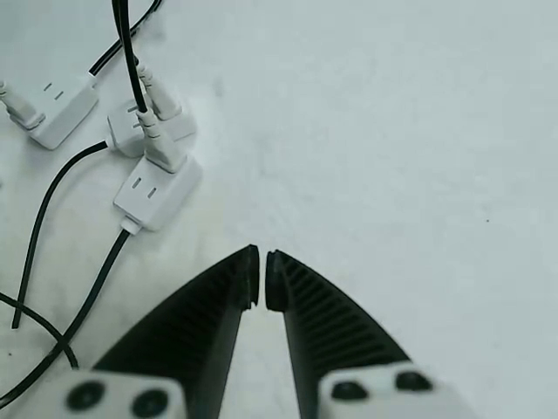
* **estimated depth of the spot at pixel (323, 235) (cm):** 22.2
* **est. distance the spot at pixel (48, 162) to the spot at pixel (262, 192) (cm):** 14.8
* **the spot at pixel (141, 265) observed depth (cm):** 23.5
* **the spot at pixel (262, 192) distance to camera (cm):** 23.5
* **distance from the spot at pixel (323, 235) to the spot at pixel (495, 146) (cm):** 10.6
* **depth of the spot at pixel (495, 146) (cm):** 21.9
